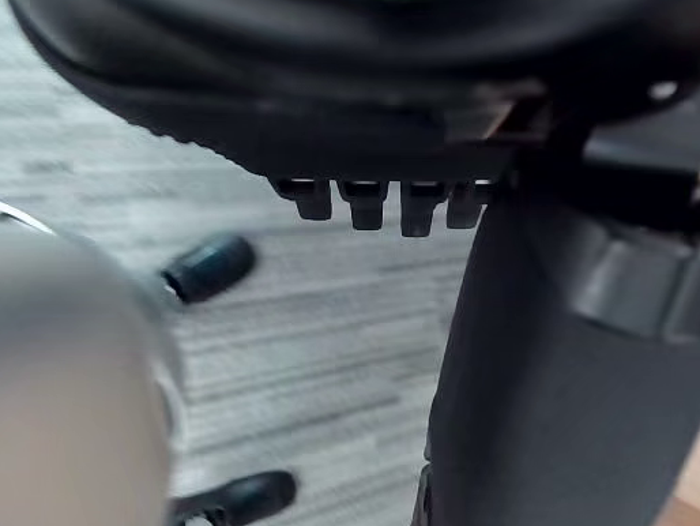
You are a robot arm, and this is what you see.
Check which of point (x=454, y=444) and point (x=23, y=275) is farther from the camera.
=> point (x=23, y=275)
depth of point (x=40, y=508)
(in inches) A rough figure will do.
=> 4 inches
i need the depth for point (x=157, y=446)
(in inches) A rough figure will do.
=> 4 inches
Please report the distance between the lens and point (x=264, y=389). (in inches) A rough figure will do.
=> 24 inches
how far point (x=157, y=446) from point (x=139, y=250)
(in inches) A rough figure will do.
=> 20 inches
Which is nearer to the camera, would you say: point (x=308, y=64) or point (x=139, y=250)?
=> point (x=308, y=64)
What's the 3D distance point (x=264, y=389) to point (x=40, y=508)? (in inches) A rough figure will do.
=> 21 inches
